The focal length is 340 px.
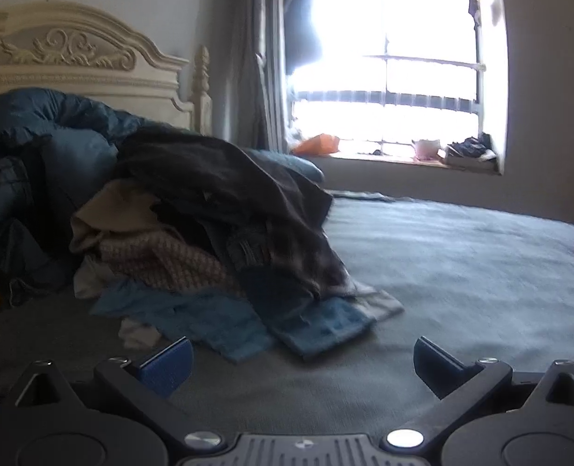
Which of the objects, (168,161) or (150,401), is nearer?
(150,401)

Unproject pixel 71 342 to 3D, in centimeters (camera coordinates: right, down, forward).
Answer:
(-30.6, 14.7, 40.4)

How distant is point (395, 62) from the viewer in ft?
8.258

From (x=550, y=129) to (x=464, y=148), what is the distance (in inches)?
24.12

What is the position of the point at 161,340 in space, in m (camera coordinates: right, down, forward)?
(-0.173, 0.144, 0.436)

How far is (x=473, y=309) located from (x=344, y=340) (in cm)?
24.0

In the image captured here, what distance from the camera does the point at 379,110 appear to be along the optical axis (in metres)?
2.636

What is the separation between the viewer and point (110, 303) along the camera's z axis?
503 millimetres

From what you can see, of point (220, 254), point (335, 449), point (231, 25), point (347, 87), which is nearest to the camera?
point (335, 449)

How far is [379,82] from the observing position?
2.593 meters

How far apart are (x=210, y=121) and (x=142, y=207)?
1.394 metres

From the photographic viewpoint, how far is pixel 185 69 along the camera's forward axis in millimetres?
1666

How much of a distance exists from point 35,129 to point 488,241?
124.6 cm

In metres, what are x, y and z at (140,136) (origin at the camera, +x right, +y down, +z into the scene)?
(-0.310, -0.206, 0.670)

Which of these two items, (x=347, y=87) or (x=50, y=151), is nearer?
(x=50, y=151)

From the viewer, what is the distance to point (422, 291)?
22.56 inches

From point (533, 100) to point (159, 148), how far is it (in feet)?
6.822

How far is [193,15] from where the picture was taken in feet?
5.510

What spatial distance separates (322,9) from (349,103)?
865 mm

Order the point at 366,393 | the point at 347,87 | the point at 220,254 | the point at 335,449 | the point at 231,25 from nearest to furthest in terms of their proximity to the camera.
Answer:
the point at 335,449, the point at 366,393, the point at 220,254, the point at 231,25, the point at 347,87

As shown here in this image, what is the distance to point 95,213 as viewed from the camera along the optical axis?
58.6 centimetres

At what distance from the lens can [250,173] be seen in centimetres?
60.5
